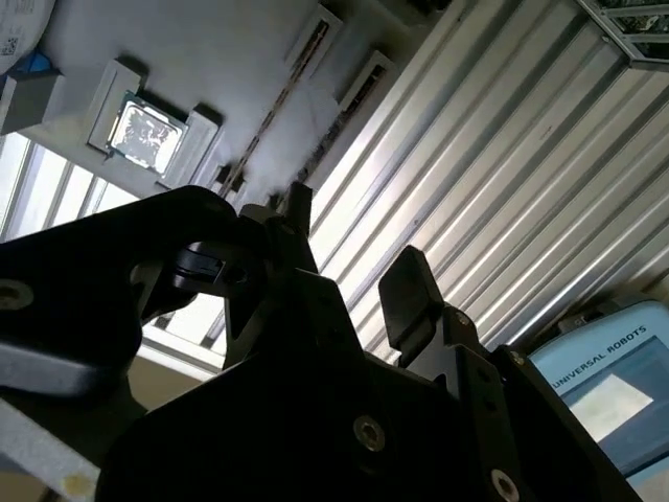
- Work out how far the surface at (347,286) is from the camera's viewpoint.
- The camera is 32 centimetres from the surface at (347,286).
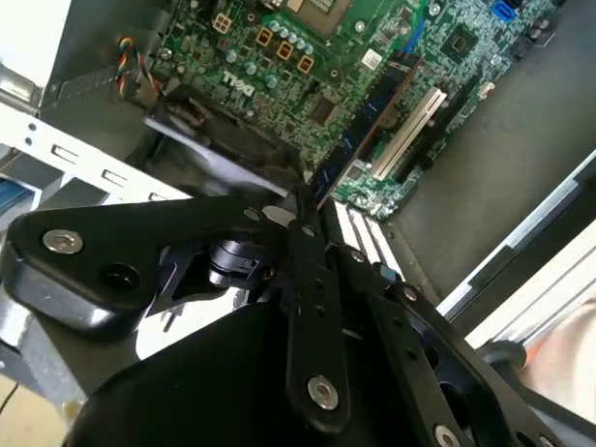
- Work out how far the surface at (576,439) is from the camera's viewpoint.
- The camera is 42 centimetres from the surface at (576,439).
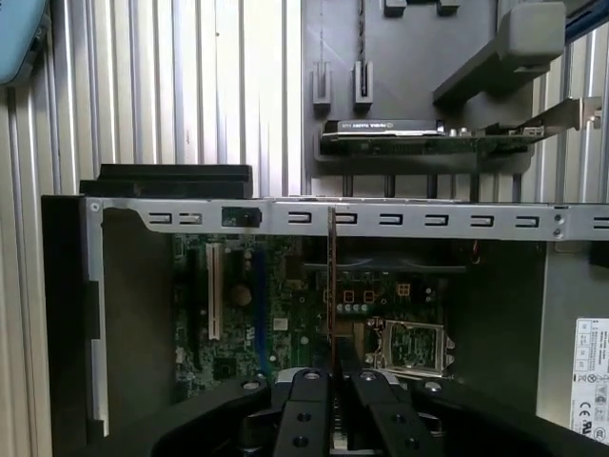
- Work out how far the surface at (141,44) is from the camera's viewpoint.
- The camera is 34 centimetres from the surface at (141,44).
